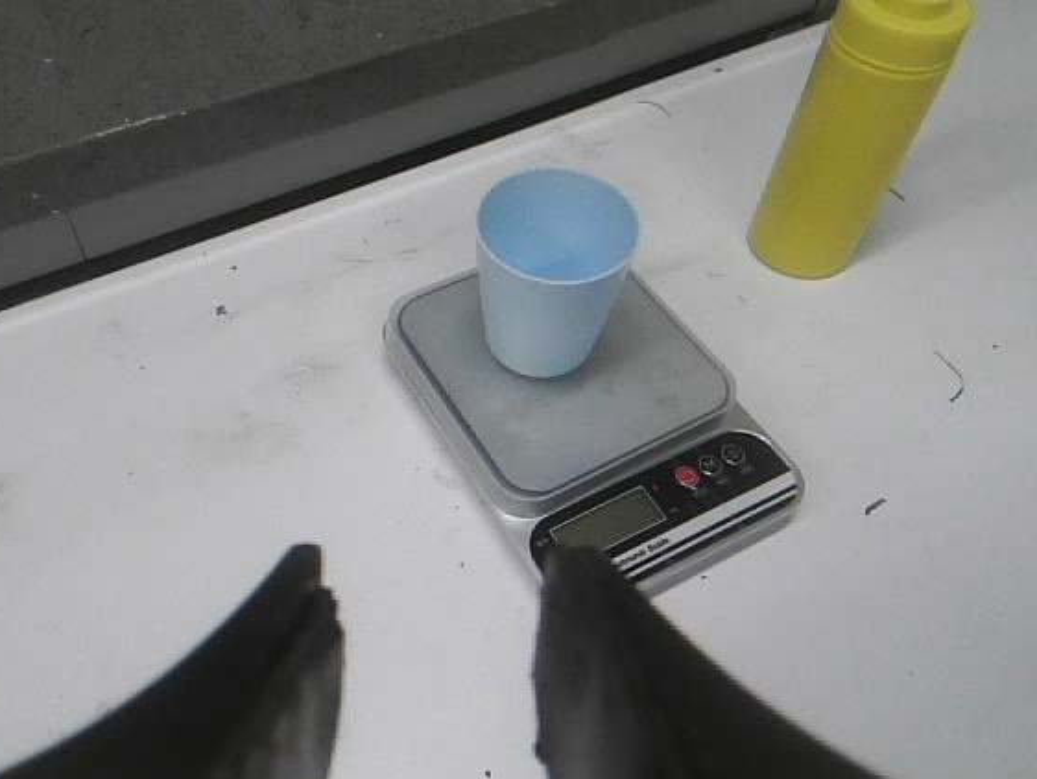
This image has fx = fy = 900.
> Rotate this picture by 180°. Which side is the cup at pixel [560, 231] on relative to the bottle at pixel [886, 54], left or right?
Right
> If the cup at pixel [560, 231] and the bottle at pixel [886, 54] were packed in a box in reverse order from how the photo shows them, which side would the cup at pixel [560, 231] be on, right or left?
Right
